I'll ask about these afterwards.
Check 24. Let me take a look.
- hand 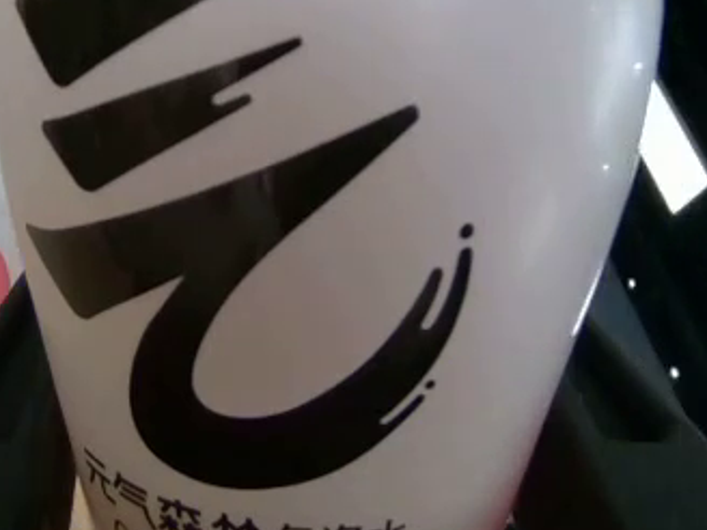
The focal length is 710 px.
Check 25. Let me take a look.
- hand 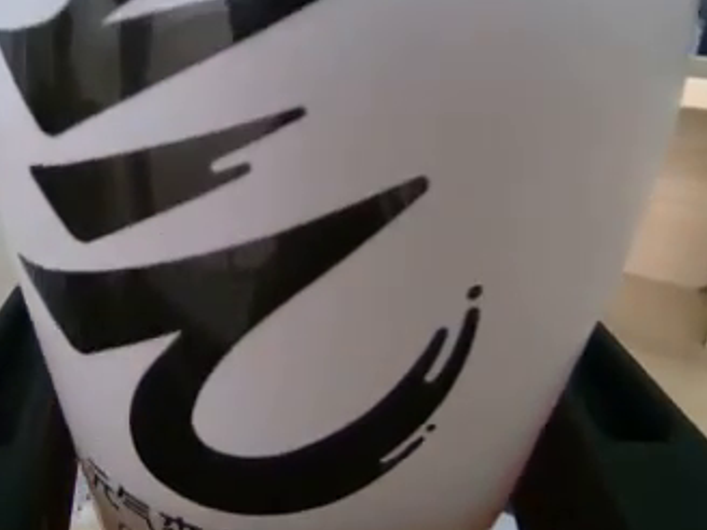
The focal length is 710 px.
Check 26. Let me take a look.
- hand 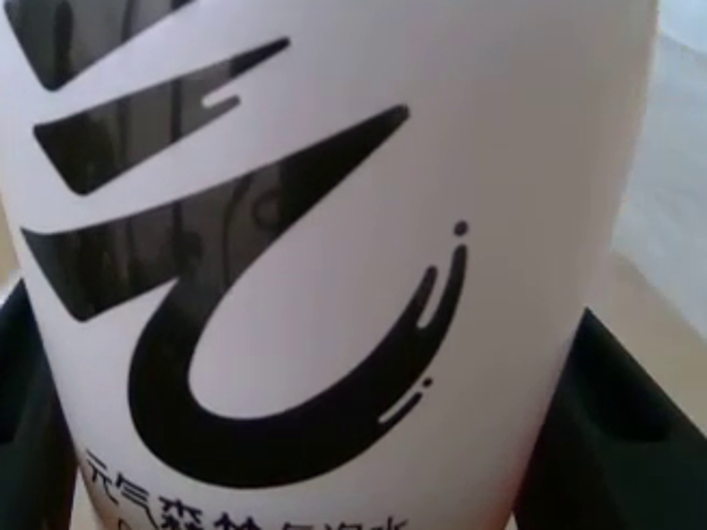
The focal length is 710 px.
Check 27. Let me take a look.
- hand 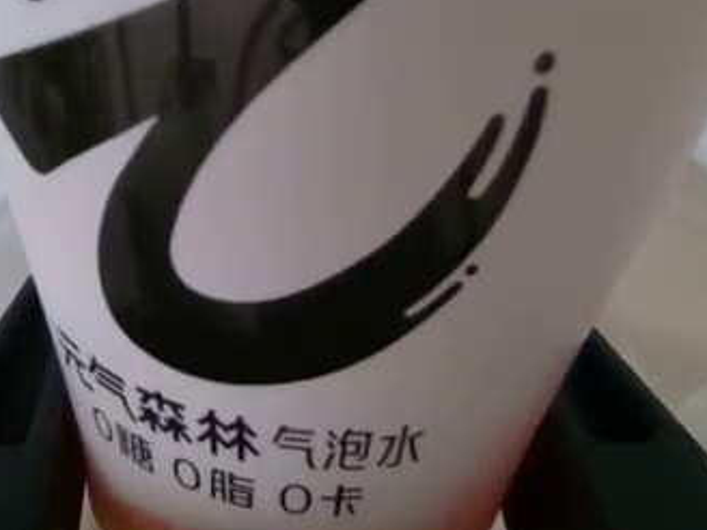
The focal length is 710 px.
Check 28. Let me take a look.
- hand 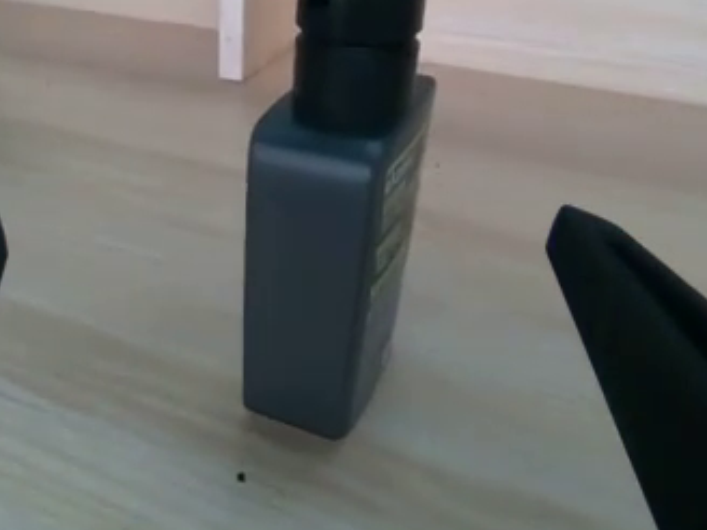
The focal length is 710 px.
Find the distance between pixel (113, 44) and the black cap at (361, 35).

0.410 m.

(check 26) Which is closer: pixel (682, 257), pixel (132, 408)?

Pixel (132, 408).

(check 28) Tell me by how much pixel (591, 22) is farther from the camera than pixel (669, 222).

0.104 m.

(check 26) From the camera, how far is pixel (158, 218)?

0.060 m.

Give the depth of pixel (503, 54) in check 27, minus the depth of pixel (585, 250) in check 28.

-0.063 m.

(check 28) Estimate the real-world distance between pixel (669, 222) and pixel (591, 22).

0.163 m.

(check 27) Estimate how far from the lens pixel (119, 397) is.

0.069 m.

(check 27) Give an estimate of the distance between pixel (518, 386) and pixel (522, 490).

0.028 m.

